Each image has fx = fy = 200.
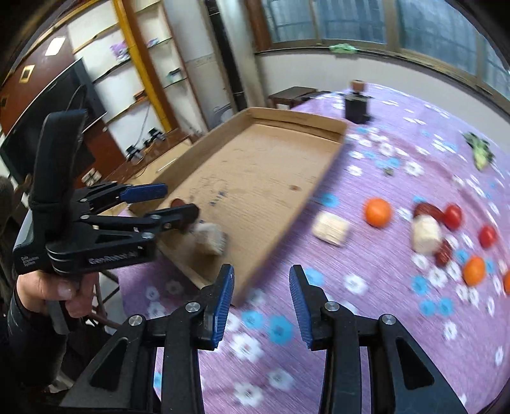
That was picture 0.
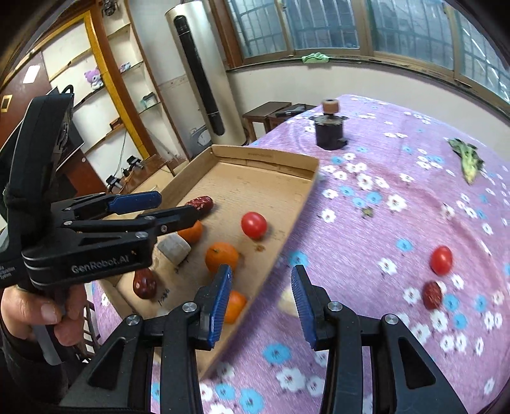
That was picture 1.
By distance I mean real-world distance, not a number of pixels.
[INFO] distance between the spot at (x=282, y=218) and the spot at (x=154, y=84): 187.1 centimeters
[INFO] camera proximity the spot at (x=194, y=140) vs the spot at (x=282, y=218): The spot at (x=282, y=218)
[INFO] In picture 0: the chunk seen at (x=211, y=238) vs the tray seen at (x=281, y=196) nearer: The chunk
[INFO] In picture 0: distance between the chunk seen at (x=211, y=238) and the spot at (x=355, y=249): 14.4 centimeters
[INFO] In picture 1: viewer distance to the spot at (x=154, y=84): 127.6 centimeters
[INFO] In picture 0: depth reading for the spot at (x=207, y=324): 7.1 centimeters
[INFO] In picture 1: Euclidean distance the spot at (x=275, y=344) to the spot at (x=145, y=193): 19.3 centimeters
